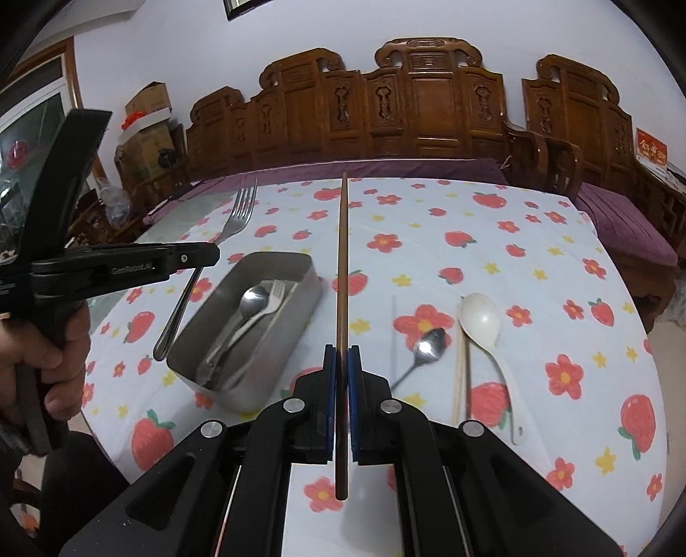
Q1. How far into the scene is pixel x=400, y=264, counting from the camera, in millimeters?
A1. Somewhere near 380 millimeters.

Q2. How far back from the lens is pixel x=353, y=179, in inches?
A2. It's 26.8 inches away.

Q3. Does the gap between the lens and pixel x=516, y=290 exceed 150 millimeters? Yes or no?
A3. Yes.

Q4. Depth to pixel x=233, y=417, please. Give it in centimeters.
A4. Approximately 24.2 centimeters.

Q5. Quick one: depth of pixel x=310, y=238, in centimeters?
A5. Around 48.1 centimeters.

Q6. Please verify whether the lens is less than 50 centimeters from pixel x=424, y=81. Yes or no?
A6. No.

